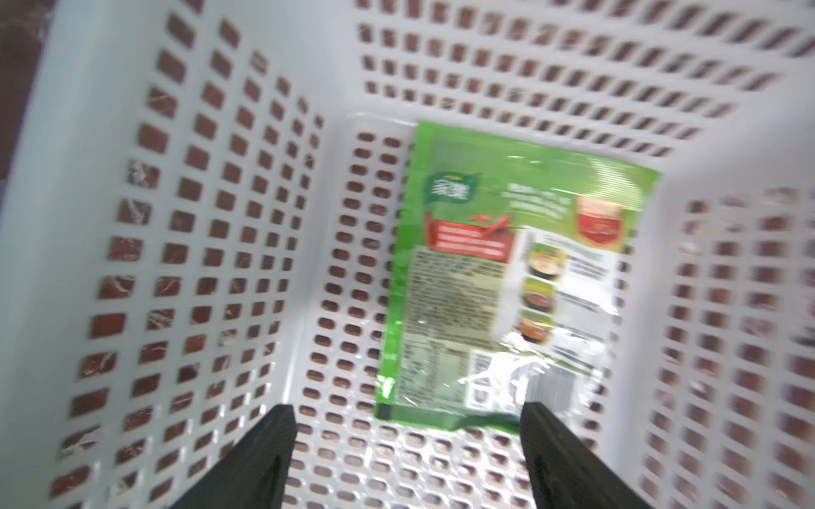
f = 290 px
Moving straight along its axis, the tool tip reaches the level of the white basket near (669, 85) after 7.2 cm.
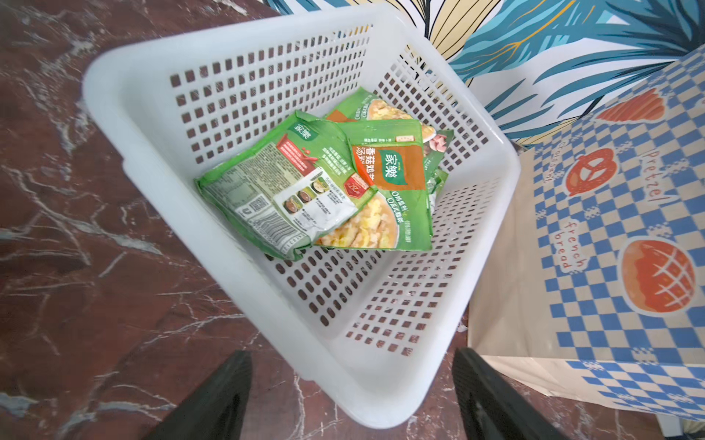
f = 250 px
Moving straight along its axis, the tool tip reaches the level of the white basket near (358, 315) after 11.4 cm.
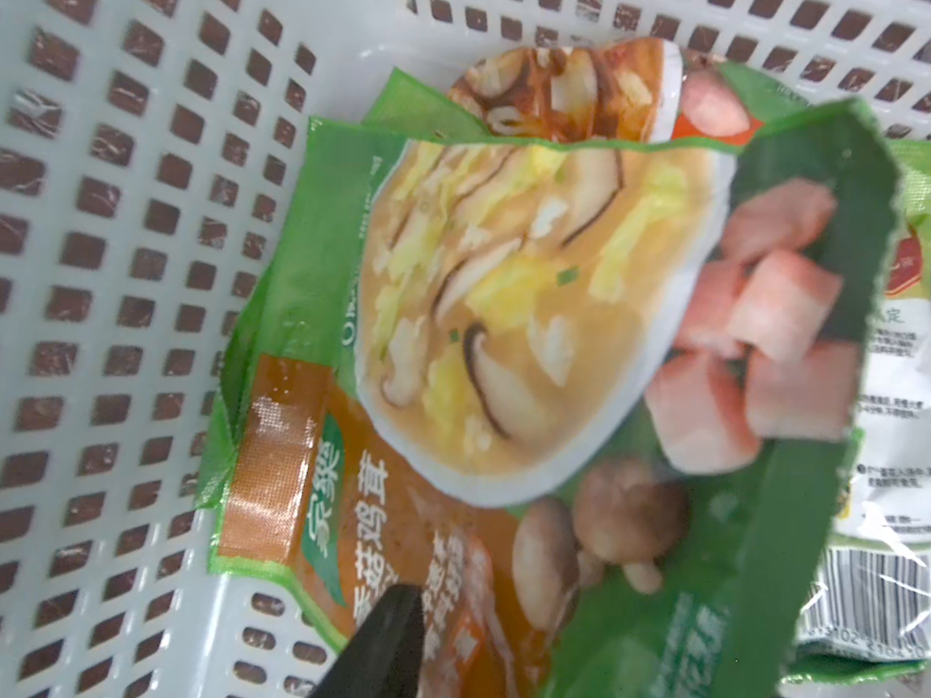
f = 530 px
Moving straight along its axis, the tool tip reaches the level of the white basket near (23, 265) after 1.9 cm.
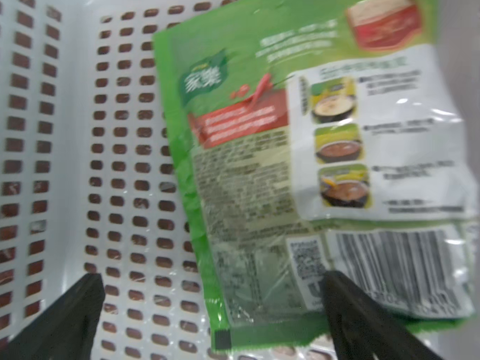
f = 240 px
Moving straight along its axis, the tool tip reaches the level of the green packet after 2.6 cm.
